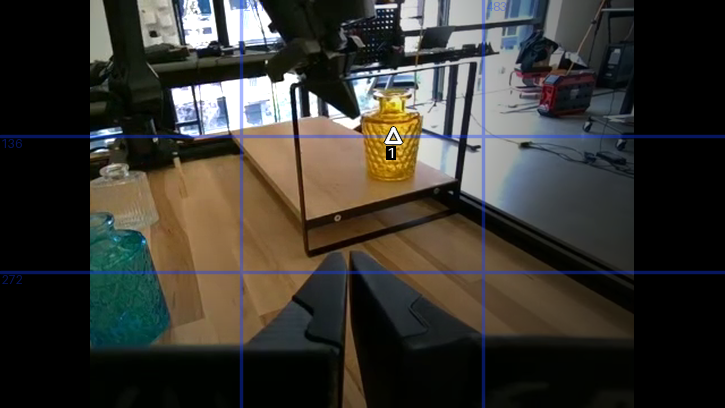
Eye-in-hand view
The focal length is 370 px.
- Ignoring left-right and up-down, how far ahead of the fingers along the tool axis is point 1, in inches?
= 13.3
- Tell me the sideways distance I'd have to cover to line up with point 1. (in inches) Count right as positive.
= 3.3
